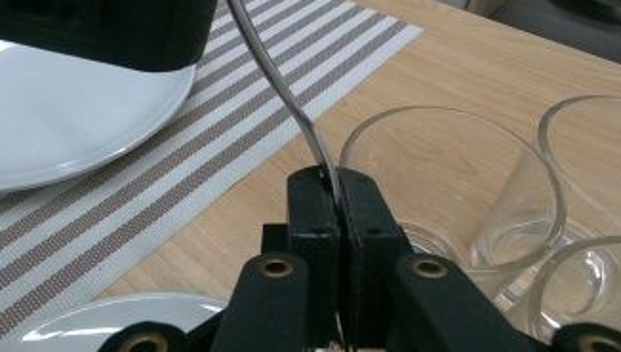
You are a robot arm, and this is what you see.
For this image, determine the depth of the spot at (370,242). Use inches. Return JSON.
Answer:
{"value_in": 3}
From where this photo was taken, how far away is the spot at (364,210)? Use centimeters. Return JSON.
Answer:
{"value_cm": 9}
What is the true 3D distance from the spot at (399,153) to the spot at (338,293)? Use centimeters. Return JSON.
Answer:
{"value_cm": 10}
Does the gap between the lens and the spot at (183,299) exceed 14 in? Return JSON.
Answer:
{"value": false}
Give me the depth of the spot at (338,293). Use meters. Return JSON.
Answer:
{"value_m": 0.08}
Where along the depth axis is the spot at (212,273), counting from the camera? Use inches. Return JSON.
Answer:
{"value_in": 8}
